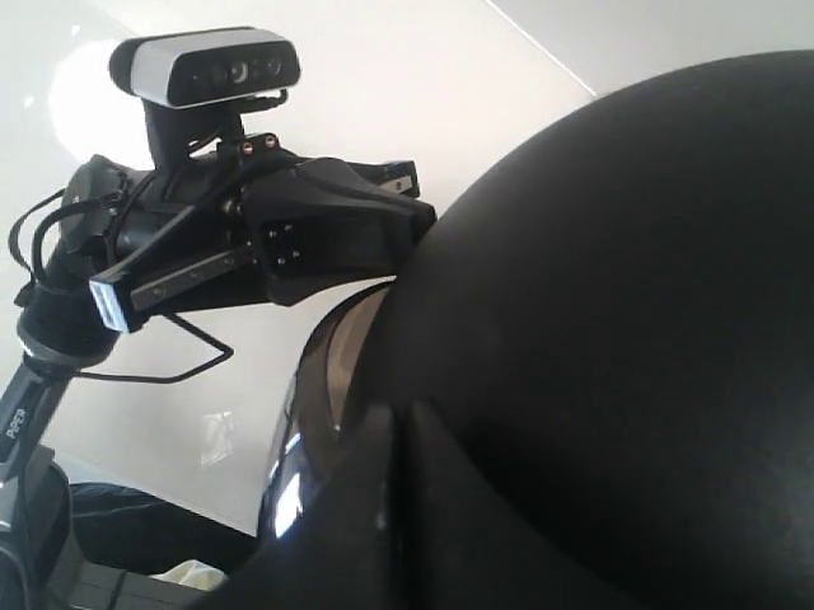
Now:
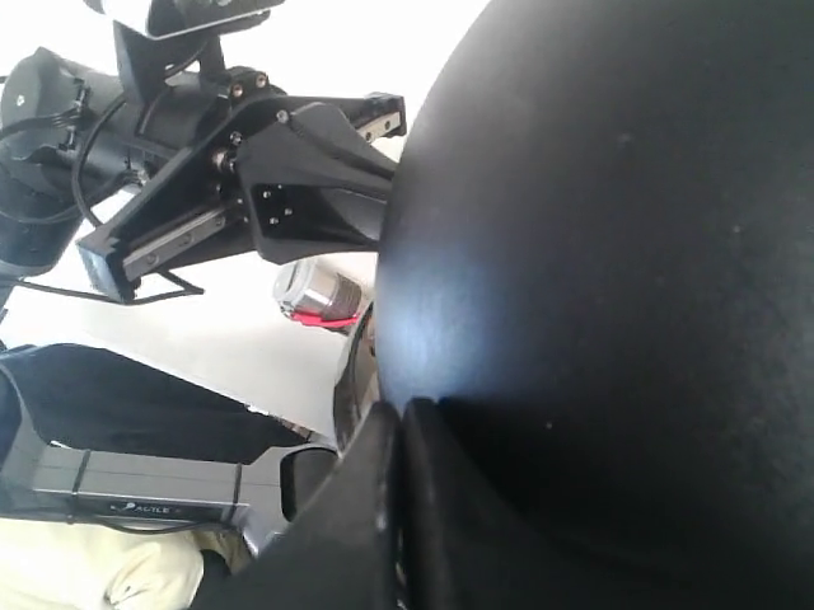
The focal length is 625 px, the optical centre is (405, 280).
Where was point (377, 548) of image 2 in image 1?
on the gripper
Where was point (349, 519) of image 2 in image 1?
on the gripper
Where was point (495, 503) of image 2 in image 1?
on the gripper
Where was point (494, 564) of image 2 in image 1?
on the gripper
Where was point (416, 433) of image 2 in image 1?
on the gripper
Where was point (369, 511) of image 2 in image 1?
on the gripper
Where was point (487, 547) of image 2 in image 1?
on the gripper
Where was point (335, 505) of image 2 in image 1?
on the gripper
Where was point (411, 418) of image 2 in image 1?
on the gripper
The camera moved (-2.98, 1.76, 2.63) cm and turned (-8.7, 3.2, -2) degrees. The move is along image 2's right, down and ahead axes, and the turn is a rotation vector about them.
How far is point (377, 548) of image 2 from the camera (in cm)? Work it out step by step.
Match in image 1: it moves with the camera, so can't triangulate
Depth by eye ≈ 7.0 cm
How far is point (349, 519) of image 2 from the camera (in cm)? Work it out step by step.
Match in image 1: it moves with the camera, so can't triangulate
Depth by eye ≈ 7.7 cm
